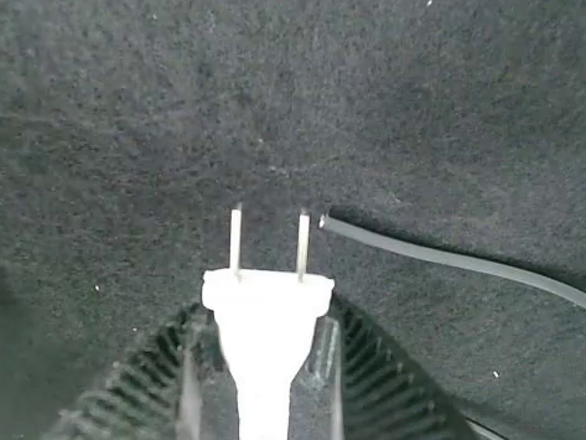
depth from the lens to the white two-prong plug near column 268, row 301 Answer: 11.7 cm
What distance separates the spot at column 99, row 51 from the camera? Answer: 14.7 cm
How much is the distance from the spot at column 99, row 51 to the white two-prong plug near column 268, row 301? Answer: 8.1 cm
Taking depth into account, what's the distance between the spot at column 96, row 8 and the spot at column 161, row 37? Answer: 1.7 cm
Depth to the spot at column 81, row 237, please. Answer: 17.9 cm
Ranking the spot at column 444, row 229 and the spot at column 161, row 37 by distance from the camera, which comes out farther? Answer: The spot at column 444, row 229
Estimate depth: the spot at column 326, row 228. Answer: 17.1 cm
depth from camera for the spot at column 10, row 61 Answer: 15.0 cm
